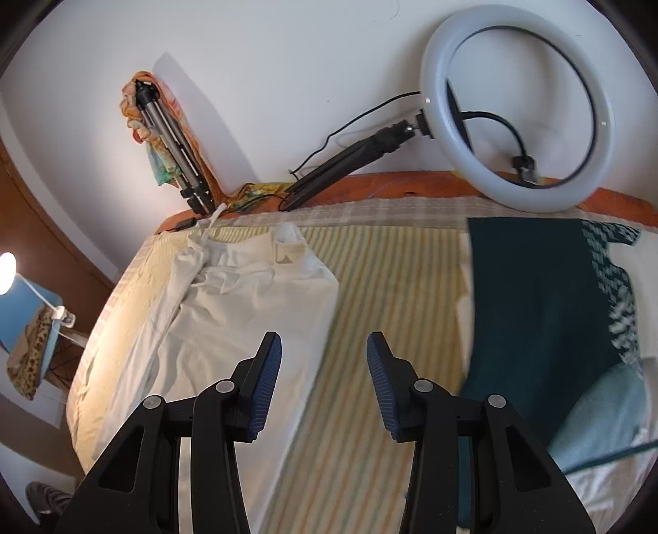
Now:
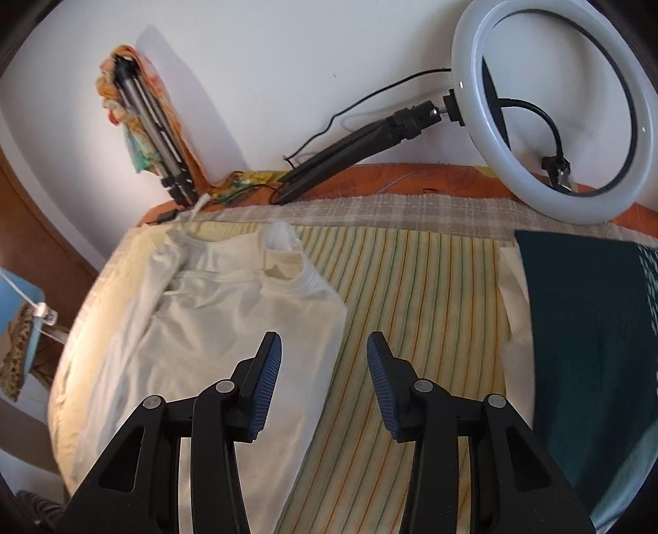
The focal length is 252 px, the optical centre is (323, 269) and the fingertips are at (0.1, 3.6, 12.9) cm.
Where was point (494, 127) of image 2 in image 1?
[458, 137]
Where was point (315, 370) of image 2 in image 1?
[315, 329]
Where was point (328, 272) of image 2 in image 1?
[326, 261]
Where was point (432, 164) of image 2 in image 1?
[414, 172]
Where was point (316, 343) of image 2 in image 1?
[316, 310]
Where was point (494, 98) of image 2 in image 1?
[457, 112]
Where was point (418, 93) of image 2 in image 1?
[398, 112]
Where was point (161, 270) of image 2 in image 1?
[187, 268]
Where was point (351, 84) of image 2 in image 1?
[343, 107]
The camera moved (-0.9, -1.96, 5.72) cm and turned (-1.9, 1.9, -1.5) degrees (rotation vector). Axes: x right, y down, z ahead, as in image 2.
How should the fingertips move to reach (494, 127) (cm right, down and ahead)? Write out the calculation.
Match in image 1: (458, 137)
Lens distortion: too large to triangulate
Estimated depth ≈ 15.3 cm
Right of the camera ≈ 14.8 cm
Down from the camera ≈ -12.3 cm
Offset = (right, down, depth) - fingertips = (14.8, -12.3, 15.3) - (0.1, 3.6, 12.9) = (14.7, -15.9, 2.4) cm
Between the fingers? no
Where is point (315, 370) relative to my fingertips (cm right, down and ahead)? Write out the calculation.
Match in image 1: (315, 329)
Lens distortion: too large to triangulate
Estimated depth ≈ 14.4 cm
Right of the camera ≈ -0.5 cm
Down from the camera ≈ 6.1 cm
Offset = (right, down, depth) - fingertips = (-0.5, 6.1, 14.4) - (0.1, 3.6, 12.9) = (-0.6, 2.5, 1.5) cm
Between the fingers? no
